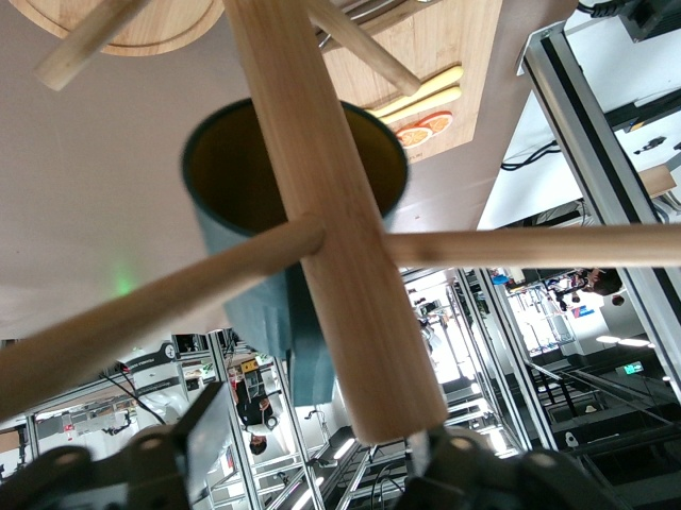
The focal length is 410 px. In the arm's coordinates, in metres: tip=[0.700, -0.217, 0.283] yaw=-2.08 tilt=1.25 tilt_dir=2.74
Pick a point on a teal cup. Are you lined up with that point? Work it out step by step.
Teal cup: pixel (230, 183)
Going straight down, the gripper lands at: (312, 397)
Error right in the picture ≈ -0.003 m
Error up in the picture ≈ 0.030 m
Picture right, in the arm's axes = (cos(yaw), sin(yaw)) = (cos(-2.08), sin(-2.08)) = (-0.487, -0.873)
Picture up, in the arm's axes = (-sin(yaw), cos(yaw)) = (0.873, -0.487)
Move = error right × picture right + error up × picture up = -0.003 × (-0.487, -0.873) + 0.030 × (0.873, -0.487) = (0.028, -0.012) m
Goal = tip + move = (0.700, -0.217) + (0.028, -0.012) = (0.728, -0.229) m
Distance to move = √(0.028² + (-0.012)²) = 0.030 m
Lined up (within 0.02 m)? 0.030 ≥ 0.02, so no
